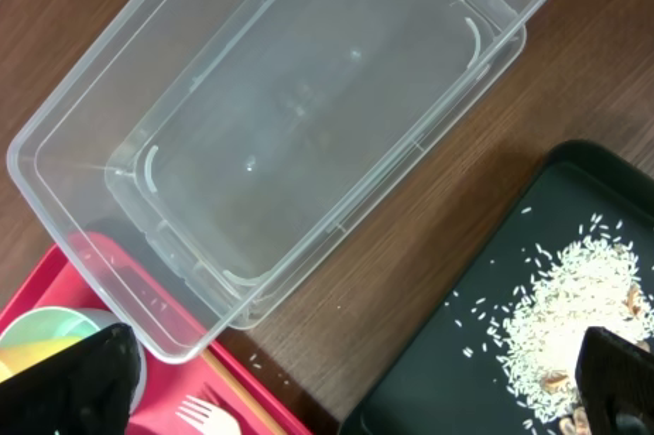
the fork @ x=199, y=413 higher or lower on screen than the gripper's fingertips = Lower.
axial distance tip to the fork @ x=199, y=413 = 178 mm.
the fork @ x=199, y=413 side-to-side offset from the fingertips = Left by 126 mm.
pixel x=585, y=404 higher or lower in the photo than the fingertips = Lower.
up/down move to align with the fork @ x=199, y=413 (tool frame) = Down by 246 mm.
